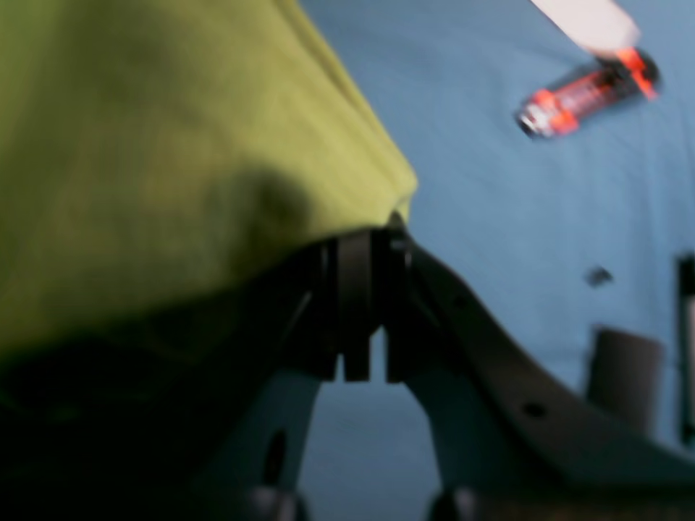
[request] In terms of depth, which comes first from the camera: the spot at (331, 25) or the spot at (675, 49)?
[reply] the spot at (331, 25)
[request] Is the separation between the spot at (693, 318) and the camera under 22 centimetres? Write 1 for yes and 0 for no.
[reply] 0
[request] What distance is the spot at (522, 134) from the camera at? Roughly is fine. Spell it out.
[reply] twenty-nine centimetres
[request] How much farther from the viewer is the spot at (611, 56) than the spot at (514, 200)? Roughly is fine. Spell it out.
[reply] eight centimetres
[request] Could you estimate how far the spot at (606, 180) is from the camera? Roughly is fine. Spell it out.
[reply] thirty-one centimetres
